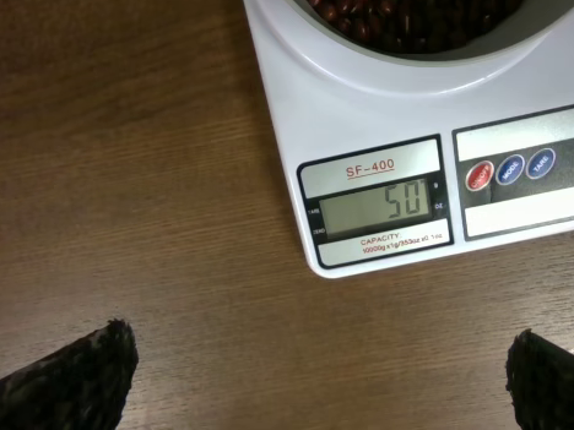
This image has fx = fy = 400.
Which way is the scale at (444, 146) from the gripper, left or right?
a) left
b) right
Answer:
b) right
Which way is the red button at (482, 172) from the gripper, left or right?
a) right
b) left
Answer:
a) right
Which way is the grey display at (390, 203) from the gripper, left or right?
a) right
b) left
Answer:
a) right
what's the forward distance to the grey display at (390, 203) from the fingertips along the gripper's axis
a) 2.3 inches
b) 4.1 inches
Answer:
b) 4.1 inches
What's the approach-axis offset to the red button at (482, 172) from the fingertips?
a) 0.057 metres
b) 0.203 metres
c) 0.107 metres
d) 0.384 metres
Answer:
c) 0.107 metres
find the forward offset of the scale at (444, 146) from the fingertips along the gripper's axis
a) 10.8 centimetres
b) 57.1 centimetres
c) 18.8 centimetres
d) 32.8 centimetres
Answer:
a) 10.8 centimetres
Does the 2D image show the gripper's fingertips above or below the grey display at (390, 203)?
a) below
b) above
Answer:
a) below
